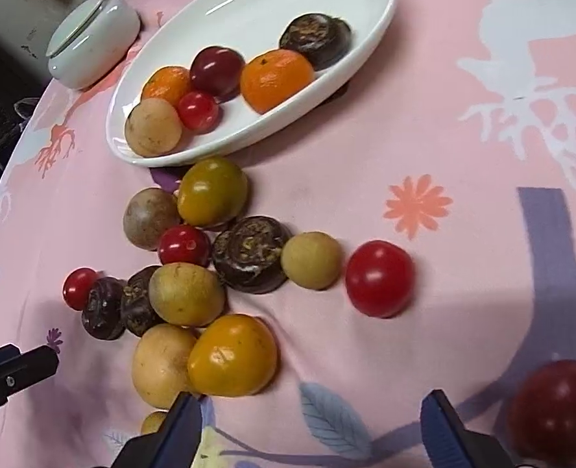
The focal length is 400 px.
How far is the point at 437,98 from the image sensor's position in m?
0.209

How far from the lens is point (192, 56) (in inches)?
13.74

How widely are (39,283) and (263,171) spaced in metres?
0.246

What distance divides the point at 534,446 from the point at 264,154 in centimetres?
21.3

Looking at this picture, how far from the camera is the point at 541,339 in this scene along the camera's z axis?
13.5cm

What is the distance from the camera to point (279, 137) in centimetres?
24.9

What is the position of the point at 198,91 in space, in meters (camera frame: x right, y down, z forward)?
(-0.064, -0.102, 0.267)

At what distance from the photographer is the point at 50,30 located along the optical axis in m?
1.118

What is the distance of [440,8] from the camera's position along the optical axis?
242mm

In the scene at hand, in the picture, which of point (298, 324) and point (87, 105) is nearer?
point (298, 324)

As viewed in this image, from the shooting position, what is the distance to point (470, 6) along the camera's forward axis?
0.231 metres

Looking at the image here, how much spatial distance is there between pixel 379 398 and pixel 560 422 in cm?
7.9

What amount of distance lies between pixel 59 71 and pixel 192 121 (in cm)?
32.3

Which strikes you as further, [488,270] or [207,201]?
[207,201]

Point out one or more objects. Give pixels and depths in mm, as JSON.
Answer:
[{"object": "pale lidded ceramic jar", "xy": [91, 37], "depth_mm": 412}, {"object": "dark red fruit", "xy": [558, 414], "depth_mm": 97}]

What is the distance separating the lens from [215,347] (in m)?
0.169

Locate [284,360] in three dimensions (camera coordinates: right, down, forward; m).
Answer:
(-0.002, 0.060, 0.184)

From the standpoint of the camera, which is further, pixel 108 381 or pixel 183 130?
pixel 183 130
